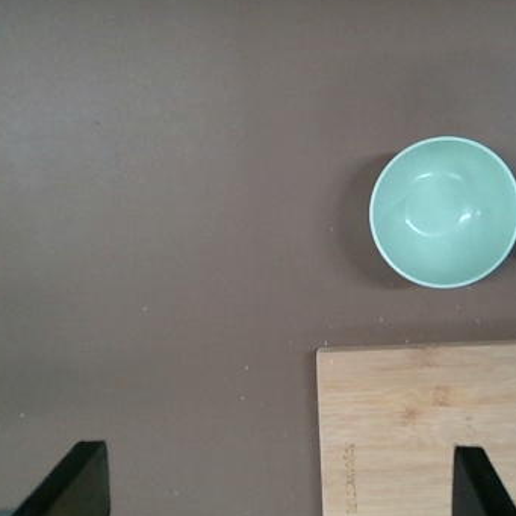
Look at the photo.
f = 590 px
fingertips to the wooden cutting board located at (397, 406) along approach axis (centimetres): 34.8
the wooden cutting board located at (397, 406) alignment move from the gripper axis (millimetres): 79 to the right and 125 down
